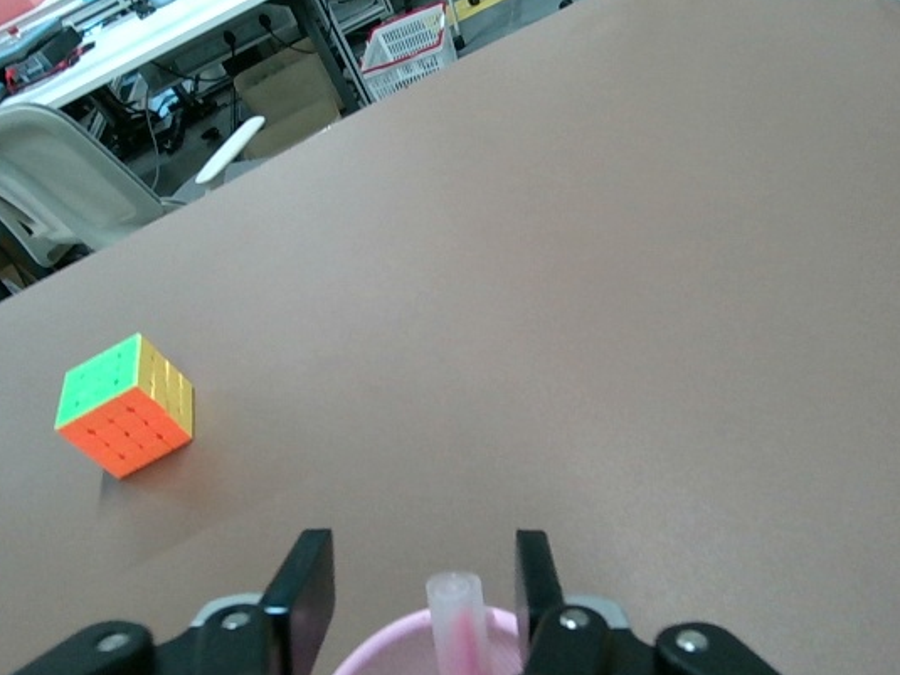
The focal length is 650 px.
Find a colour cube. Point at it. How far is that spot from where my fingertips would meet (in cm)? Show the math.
Where the fingertips would meet: pixel (422, 592), depth: about 16.4 cm
Colour cube: pixel (125, 401), depth: about 40.9 cm
Forward = object depth - fingertip depth = 40.9 - 16.4 = 24.5 cm
Right of the fingertips: about -20.3 cm
Down from the fingertips: about -2.7 cm
Straight-line distance = sqrt(forward^2 + right^2 + down^2) = sqrt(24.5^2 + (-20.3)^2 + (-2.7)^2) = 31.9 cm
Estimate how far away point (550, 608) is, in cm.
12.2
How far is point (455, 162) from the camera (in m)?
0.57
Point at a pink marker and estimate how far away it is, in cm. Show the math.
Location: (456, 606)
Edges: (438, 661), (488, 653)
Apparent size = sqrt((488 - 438)^2 + (661 - 653)^2) = 51 px
Actual size: about 1.4 cm
Distance = focal length * actual size / apparent size = 650 * 1.4 / 51 = 17.8 cm
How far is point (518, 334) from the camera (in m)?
0.40
